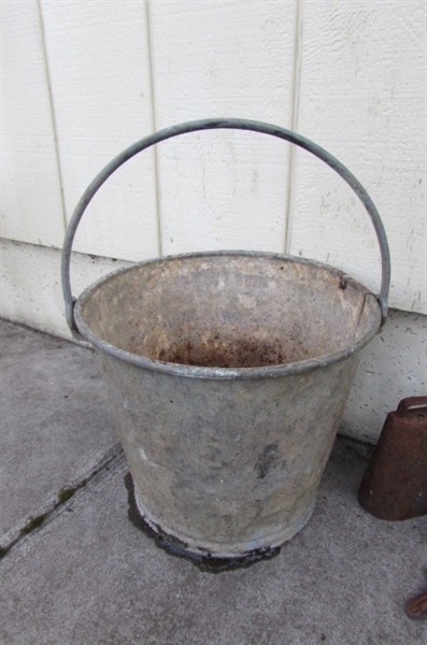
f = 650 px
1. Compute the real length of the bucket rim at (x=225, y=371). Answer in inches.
roughly 10.3 inches
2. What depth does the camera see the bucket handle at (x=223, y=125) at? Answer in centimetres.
roughly 60.7 centimetres
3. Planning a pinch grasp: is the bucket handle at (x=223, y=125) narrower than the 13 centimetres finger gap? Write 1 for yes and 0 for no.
0
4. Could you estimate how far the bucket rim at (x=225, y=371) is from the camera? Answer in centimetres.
roughly 55.5 centimetres
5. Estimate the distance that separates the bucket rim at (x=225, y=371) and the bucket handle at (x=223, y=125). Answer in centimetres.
roughly 23.1 centimetres
